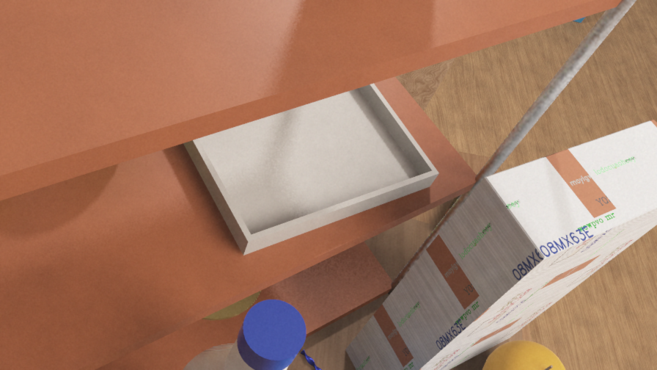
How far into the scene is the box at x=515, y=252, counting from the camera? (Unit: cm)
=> approx. 39.5 cm
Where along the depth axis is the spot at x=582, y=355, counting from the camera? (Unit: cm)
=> approx. 150.9 cm
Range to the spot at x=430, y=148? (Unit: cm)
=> approx. 52.8 cm
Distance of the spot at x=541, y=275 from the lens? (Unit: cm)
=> approx. 42.6 cm
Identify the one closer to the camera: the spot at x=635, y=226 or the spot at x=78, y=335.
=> the spot at x=78, y=335
